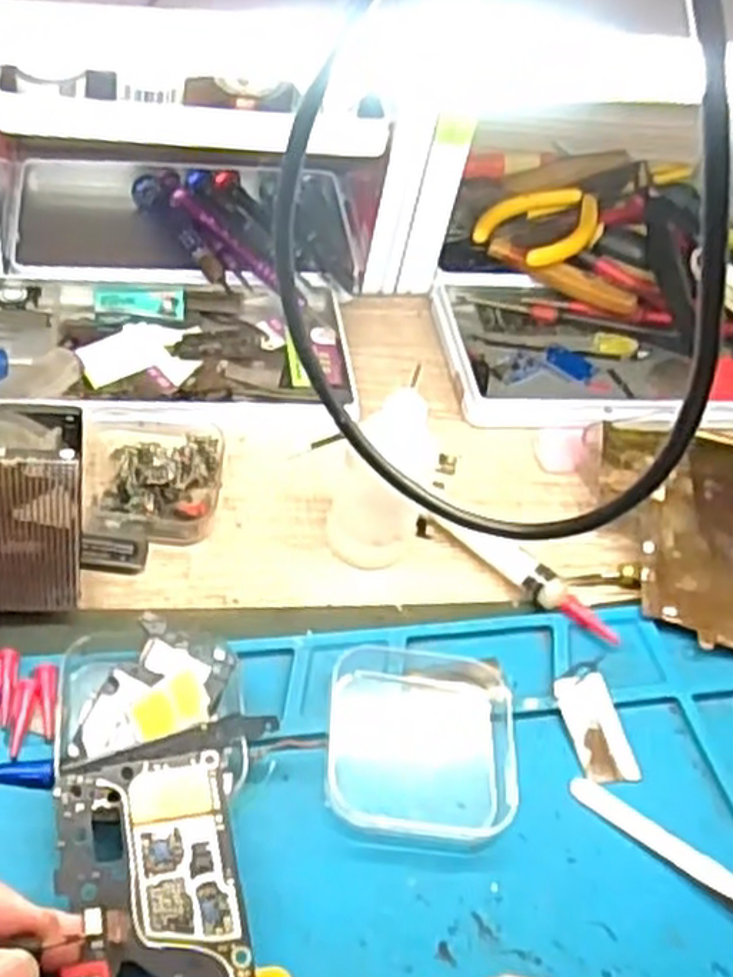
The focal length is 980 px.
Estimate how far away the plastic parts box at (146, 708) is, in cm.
33.8
